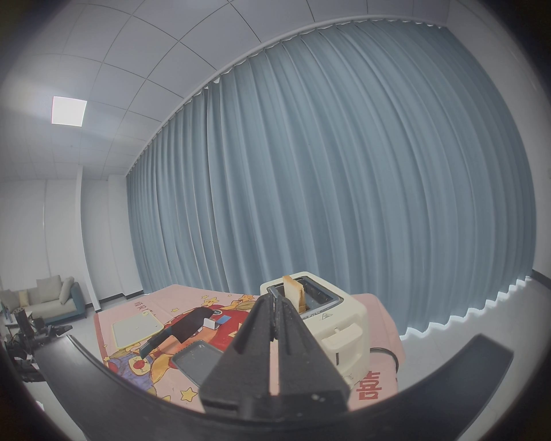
Question: What depth would a depth sensor at the camera report for the spot at (211, 250)?
Answer: 1.38 m

Question: Nearer to camera: the spot at (201, 222), or the spot at (138, 194)?
Answer: The spot at (201, 222)

Question: For this photo, is the spot at (252, 118) or the spot at (171, 104) closer to the camera?
Answer: The spot at (252, 118)

Question: Depth estimate for the spot at (209, 89), please.
Answer: 1.31 m

Question: I'd like the distance from the camera to the spot at (213, 278).
Answer: 1.41 m

Question: how far the spot at (209, 89) from the spot at (252, 118)
Answer: 0.91 m

Question: What's the distance between the spot at (211, 250) and the spot at (213, 278)?
Answer: 0.30 m

